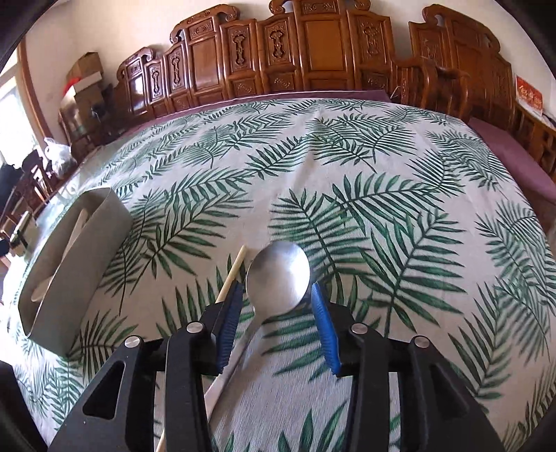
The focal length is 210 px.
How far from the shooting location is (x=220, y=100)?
1065mm

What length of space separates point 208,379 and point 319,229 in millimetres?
137

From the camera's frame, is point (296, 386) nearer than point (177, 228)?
Yes

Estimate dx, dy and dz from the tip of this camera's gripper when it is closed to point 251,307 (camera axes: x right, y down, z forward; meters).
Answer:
(-0.018, 0.012, 0.008)

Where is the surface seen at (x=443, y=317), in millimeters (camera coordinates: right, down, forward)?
(112, 56, 103)

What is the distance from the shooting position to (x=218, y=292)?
14.8cm

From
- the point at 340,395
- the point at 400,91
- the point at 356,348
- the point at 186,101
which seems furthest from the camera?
the point at 186,101

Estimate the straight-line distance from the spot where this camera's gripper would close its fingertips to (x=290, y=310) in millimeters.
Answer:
14

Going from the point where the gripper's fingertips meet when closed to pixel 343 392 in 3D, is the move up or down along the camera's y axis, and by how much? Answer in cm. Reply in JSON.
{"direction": "down", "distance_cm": 5.2}

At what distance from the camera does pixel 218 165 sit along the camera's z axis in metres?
0.268

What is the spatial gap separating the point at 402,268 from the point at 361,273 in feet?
0.107

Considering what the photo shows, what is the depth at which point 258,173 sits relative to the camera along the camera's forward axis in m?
0.237

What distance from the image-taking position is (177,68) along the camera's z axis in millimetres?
978

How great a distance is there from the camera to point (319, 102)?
0.393 meters

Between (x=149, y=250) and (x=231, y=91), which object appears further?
(x=231, y=91)

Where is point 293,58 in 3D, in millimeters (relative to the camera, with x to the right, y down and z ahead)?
(84, -892, 812)

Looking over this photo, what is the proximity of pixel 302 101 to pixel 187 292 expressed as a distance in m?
0.443

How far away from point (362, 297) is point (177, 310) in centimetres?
13.3

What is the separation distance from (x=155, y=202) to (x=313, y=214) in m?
0.192

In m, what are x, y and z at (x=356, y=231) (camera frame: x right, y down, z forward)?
(0.063, -0.002, 0.162)

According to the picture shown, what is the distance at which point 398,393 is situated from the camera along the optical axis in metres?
0.082

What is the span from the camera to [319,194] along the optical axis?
198 mm

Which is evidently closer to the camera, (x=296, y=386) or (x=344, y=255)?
(x=296, y=386)

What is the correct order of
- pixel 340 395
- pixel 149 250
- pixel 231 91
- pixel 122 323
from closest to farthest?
pixel 340 395
pixel 122 323
pixel 149 250
pixel 231 91

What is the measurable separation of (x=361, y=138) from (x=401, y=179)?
103 mm

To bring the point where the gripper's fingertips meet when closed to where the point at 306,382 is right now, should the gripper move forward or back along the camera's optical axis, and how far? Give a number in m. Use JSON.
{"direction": "back", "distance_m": 0.030}

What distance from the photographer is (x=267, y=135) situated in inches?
12.10
